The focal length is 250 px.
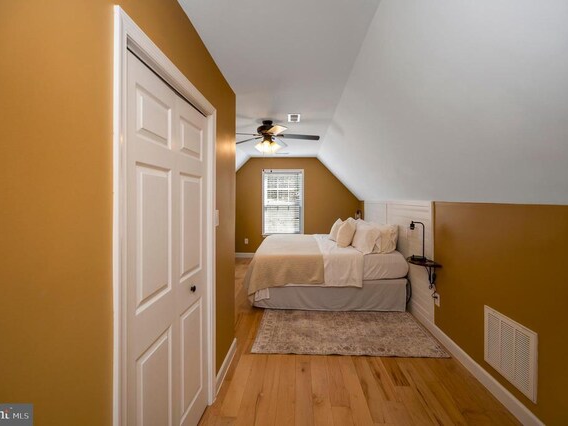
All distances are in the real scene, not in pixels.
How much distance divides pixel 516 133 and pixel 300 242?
3.16 metres

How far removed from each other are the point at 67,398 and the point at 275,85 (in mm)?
2464

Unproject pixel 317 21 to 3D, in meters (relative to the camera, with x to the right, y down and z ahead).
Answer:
(0.20, -1.15, 1.51)

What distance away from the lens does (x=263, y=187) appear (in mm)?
6414

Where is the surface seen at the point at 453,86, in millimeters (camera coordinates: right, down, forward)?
(1000, -746, 1485)

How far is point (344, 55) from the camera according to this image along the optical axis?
74.5 inches

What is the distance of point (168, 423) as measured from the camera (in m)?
1.26

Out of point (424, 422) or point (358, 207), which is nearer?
point (424, 422)

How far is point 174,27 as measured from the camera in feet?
4.17

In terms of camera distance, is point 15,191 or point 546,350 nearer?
point 15,191

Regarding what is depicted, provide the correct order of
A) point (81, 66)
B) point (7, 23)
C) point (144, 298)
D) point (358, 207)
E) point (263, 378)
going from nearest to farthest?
1. point (7, 23)
2. point (81, 66)
3. point (144, 298)
4. point (263, 378)
5. point (358, 207)

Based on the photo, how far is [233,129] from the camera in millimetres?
2326

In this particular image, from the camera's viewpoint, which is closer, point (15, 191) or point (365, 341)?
point (15, 191)

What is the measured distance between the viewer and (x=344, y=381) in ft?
6.64

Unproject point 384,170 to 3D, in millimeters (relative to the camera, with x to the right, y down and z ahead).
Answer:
(1385, -584, 3467)

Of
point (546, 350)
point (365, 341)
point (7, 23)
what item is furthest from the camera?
point (365, 341)

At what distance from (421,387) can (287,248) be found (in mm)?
2219

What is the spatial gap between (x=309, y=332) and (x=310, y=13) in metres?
2.79

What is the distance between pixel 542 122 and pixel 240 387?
249 cm

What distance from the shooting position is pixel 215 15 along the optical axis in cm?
143

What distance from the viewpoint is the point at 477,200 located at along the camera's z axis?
2.09 meters

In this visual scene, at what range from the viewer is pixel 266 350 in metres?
2.43

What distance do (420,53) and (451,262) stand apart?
1906 mm
